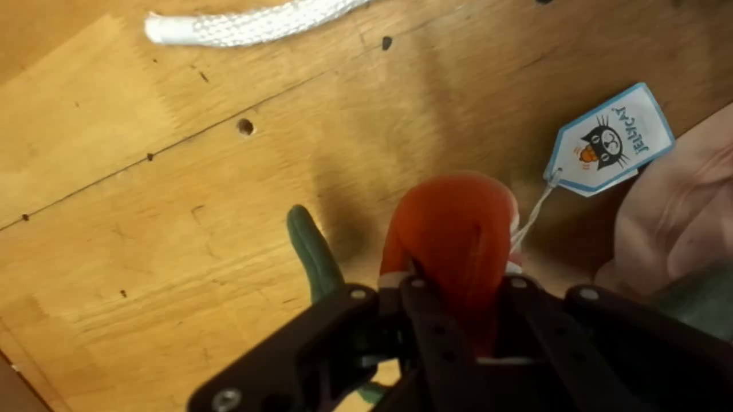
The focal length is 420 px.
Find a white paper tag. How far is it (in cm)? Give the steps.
Pixel: (612, 141)
Edges: (584, 114), (624, 180)
Size in pixels = √((624 - 584)² + (180 - 114)²) = 77 px
Real size ≈ 3.5 cm
Distance from the camera = focal length · real size / size in pixels = 420 · 3.5 / 77 = 19.1 cm
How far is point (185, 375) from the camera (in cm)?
31.9
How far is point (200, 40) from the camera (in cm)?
21.0
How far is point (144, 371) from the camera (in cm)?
33.0
